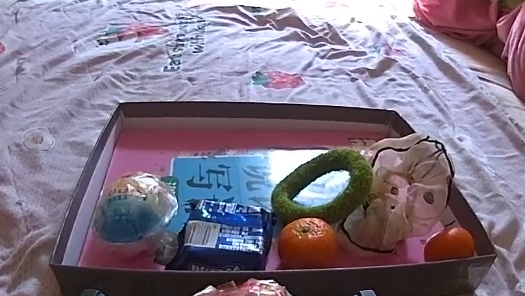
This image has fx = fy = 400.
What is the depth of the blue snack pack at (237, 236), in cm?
26.2
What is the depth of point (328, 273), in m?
0.231
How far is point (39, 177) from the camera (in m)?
0.336
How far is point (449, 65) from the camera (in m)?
0.600
